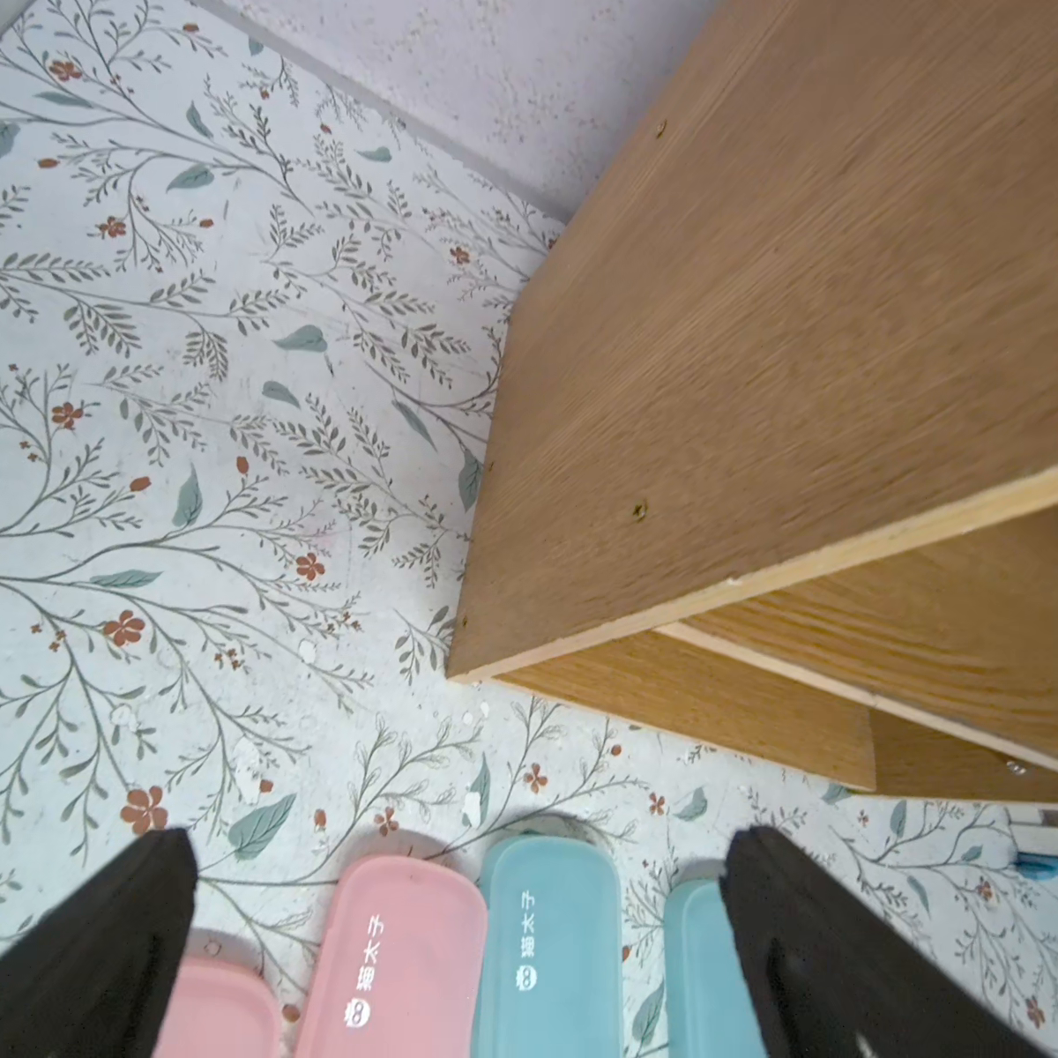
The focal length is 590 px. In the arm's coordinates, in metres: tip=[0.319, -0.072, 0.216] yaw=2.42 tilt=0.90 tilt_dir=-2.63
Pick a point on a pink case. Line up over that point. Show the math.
Pink case: pixel (396, 979)
Spot straight below the gripper: (303, 799)
Error right in the picture ≈ 0.044 m
Error up in the picture ≈ -0.067 m
Picture right, in the arm's axes = (cos(yaw), sin(yaw)) = (cos(2.42), sin(2.42)) = (-0.751, 0.661)
Picture up, in the arm's axes = (-sin(yaw), cos(yaw)) = (-0.661, -0.751)
Move = error right × picture right + error up × picture up = 0.044 × (-0.751, 0.661) + (-0.067) × (-0.661, -0.751) = (0.011, 0.079) m
New position = tip + move = (0.319, -0.072) + (0.011, 0.079) = (0.330, 0.007) m
Length of the move = √(0.011² + 0.079²) = 0.080 m
Lined up before moving (within 0.02 m)? 0.080 ≥ 0.02, so no
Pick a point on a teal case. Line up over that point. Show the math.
Teal case: pixel (548, 1008)
Spot straight below the gripper: (303, 799)
Error right in the picture ≈ 0.116 m
Error up in the picture ≈ -0.085 m
Picture right, in the arm's axes = (cos(yaw), sin(yaw)) = (cos(2.42), sin(2.42)) = (-0.751, 0.661)
Picture up, in the arm's axes = (-sin(yaw), cos(yaw)) = (-0.661, -0.751)
Move = error right × picture right + error up × picture up = 0.116 × (-0.751, 0.661) + (-0.085) × (-0.661, -0.751) = (-0.031, 0.141) m
New position = tip + move = (0.319, -0.072) + (-0.031, 0.141) = (0.288, 0.069) m
Length of the move = √((-0.031)² + 0.141²) = 0.144 m
Lined up before moving (within 0.02 m)? 0.144 ≥ 0.02, so no
